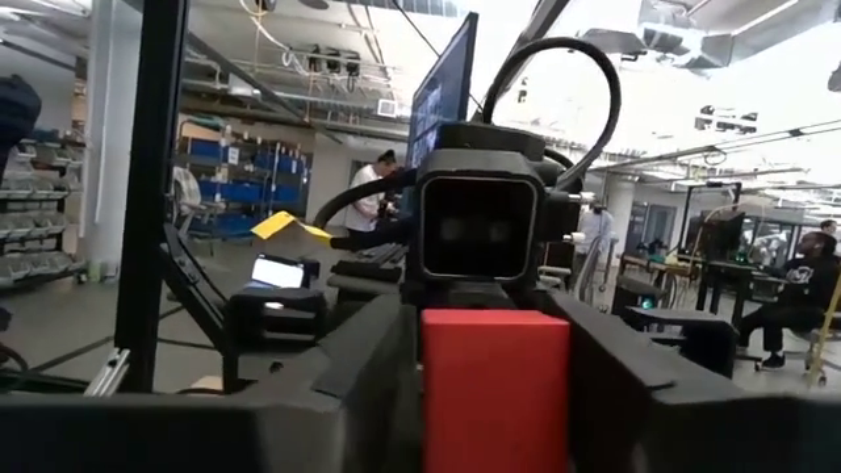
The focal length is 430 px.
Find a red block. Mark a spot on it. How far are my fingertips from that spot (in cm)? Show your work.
Where the fingertips would meet: pixel (467, 310), depth ≈ 10.9 cm
Red block: pixel (494, 350), depth ≈ 8.3 cm
Forward = object depth - fingertip depth = 8.3 - 10.9 = -2.6 cm
Right of the fingertips ≈ 0.3 cm
Down from the fingertips ≈ 0.3 cm
Distance = √(forward² + right² + down²) = √((-2.6)² + 0.3² + 0.3²) = 2.6 cm
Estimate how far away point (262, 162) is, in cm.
537.9
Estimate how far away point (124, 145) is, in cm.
350.6
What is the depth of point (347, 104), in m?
5.204
